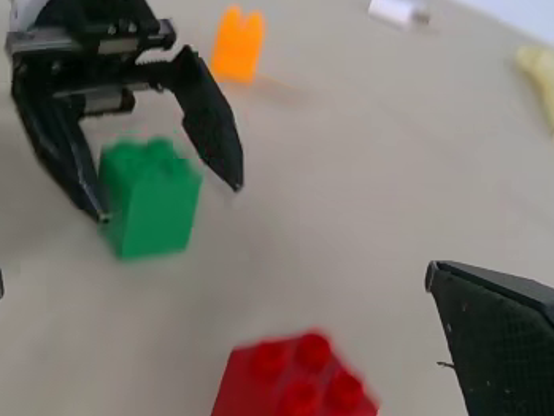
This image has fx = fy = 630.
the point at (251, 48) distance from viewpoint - 435 mm.
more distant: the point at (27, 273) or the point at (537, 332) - The point at (27, 273).
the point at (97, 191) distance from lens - 245 mm.
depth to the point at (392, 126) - 451 mm.
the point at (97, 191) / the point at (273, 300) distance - 84 mm.
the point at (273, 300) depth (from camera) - 258 mm.
